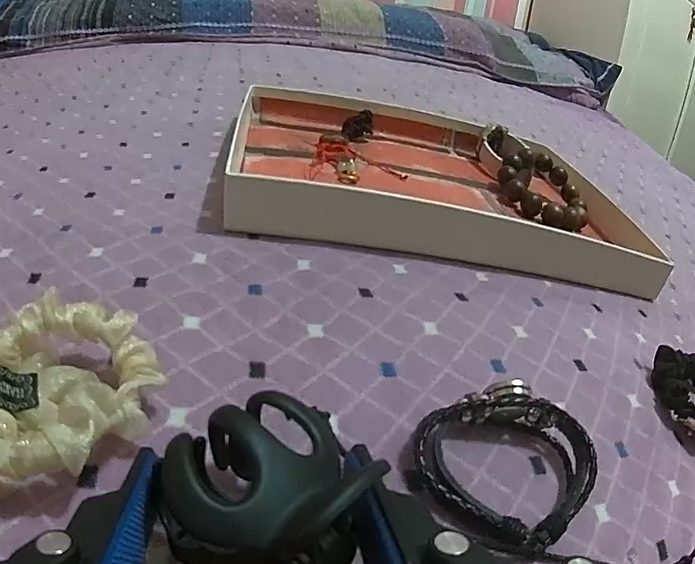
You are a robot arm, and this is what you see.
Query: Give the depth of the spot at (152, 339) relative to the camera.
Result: Approx. 17.2 centimeters
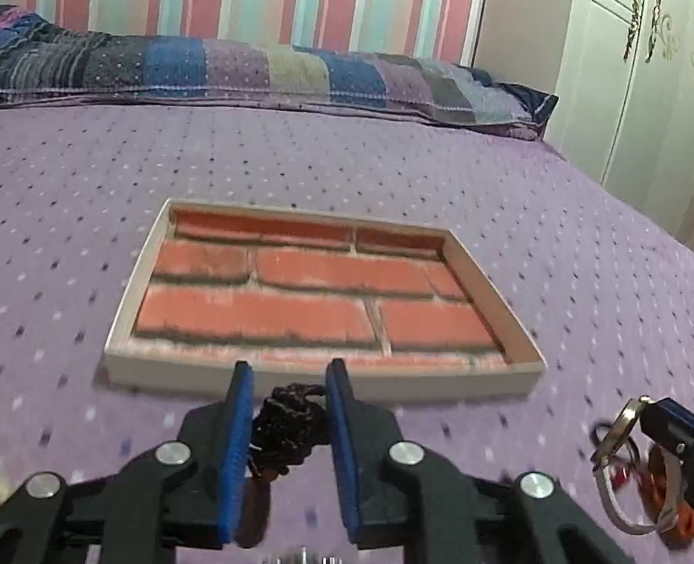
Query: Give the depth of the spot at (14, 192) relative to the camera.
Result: Approx. 45.8 centimeters
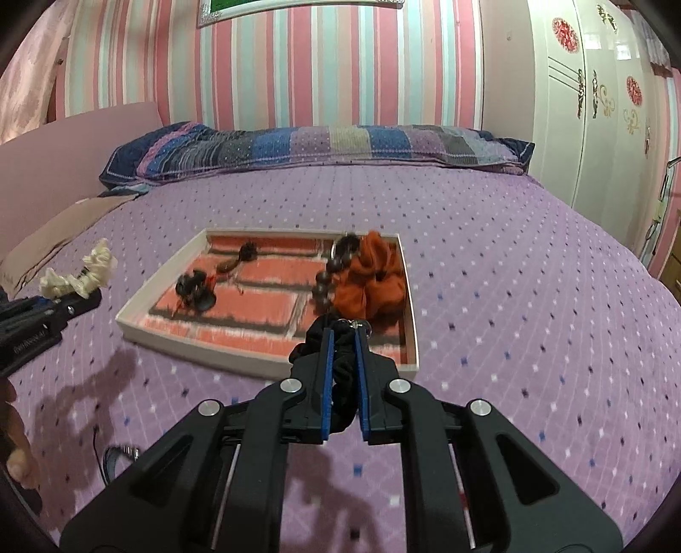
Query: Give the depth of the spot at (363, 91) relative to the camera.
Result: Approx. 136.5 centimeters
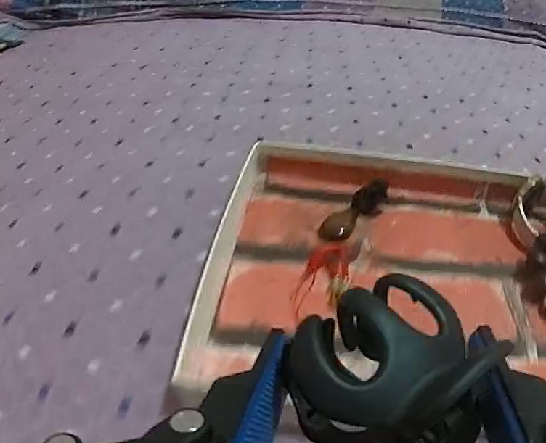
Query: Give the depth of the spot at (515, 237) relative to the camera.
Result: Approx. 34.6 centimeters
